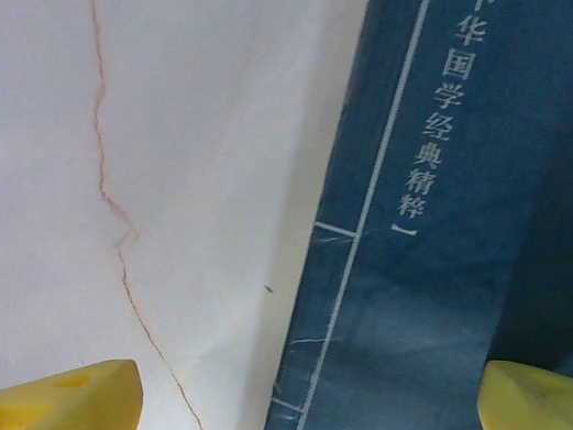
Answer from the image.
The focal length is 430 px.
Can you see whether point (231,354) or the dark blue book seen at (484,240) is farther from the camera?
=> Point (231,354).
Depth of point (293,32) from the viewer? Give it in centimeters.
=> 8.7 cm.
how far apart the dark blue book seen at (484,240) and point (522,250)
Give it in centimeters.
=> 0.7 cm.
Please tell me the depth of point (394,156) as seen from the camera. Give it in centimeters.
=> 8.4 cm.
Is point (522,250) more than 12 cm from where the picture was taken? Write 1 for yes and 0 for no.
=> 0
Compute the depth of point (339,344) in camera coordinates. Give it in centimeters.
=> 9.9 cm.
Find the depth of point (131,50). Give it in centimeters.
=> 9.8 cm.
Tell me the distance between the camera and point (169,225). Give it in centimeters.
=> 11.0 cm.
